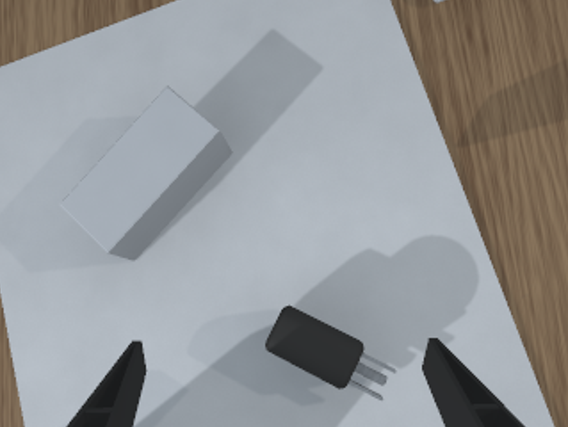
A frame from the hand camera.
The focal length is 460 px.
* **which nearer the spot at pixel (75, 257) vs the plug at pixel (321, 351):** The plug at pixel (321, 351)
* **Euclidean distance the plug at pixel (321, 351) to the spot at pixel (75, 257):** 14 cm
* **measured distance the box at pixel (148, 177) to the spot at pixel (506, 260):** 17 cm
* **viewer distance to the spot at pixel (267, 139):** 24 cm
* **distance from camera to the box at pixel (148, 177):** 21 cm
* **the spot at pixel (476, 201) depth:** 23 cm
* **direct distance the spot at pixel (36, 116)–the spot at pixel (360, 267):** 20 cm
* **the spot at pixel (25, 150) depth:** 25 cm
